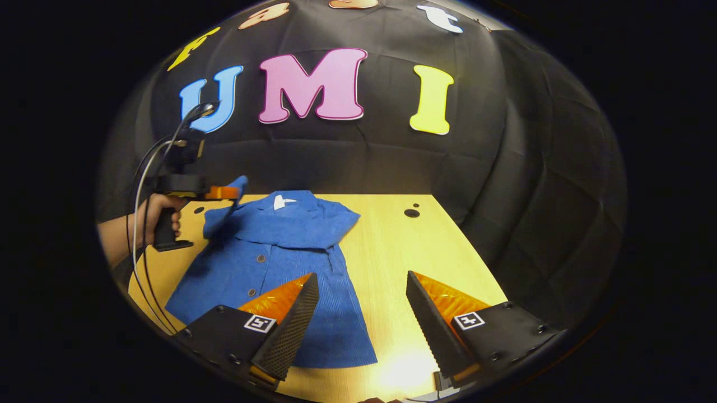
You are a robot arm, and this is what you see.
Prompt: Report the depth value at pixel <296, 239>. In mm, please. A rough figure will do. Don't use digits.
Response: Four hundred twenty-three millimetres

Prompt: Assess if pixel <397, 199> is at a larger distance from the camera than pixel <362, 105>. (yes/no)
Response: Yes

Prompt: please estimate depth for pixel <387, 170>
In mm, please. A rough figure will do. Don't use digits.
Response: Six hundred fifty-six millimetres

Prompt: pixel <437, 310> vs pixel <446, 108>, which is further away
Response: Pixel <446, 108>

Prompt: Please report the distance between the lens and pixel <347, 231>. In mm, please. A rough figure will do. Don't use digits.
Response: Four hundred eighty millimetres

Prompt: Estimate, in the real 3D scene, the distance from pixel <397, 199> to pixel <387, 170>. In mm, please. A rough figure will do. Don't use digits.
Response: One hundred thirty-three millimetres

